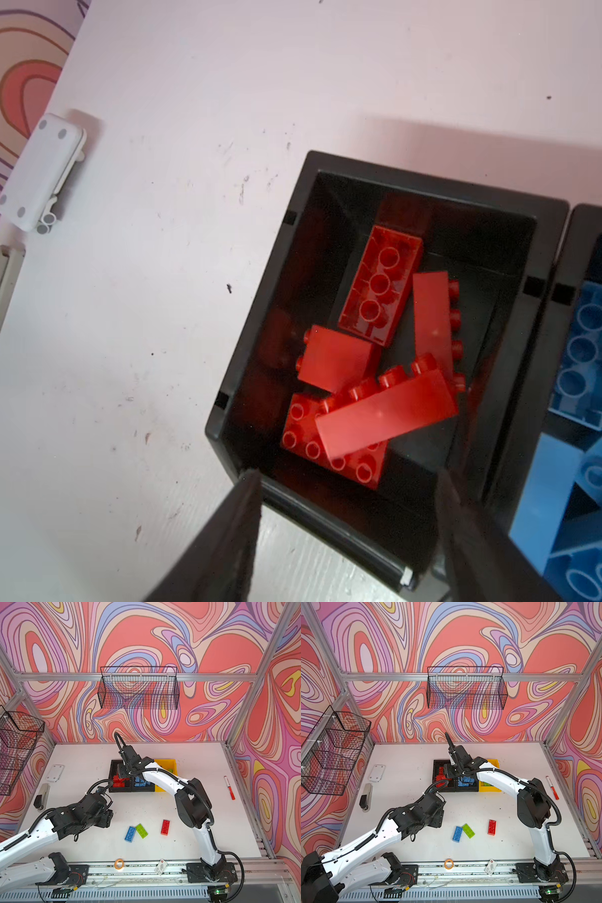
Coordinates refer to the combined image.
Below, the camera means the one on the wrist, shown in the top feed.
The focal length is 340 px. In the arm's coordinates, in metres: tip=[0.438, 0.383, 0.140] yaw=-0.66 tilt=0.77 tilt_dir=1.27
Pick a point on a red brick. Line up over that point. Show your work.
Red brick: pixel (387, 412)
Spot straight below the gripper: (404, 434)
Gap right in the picture: about 0.003 m
Gap up in the picture: about 0.016 m
Picture right, in the arm's axes = (cos(yaw), sin(yaw)) = (cos(-0.66), sin(-0.66)) = (0.790, -0.613)
Picture up, in the arm's axes = (-sin(yaw), cos(yaw)) = (0.613, 0.790)
Move = gap right * picture right + gap up * picture up = 0.003 * (0.790, -0.613) + 0.016 * (0.613, 0.790) = (0.012, 0.011) m
Target = tip + move = (0.438, 0.383) + (0.012, 0.011) = (0.450, 0.394) m
Length of the move = sqrt(0.012^2 + 0.011^2) = 0.016 m
Lined up to begin with (within 0.02 m)? 0.016 < 0.02, so yes
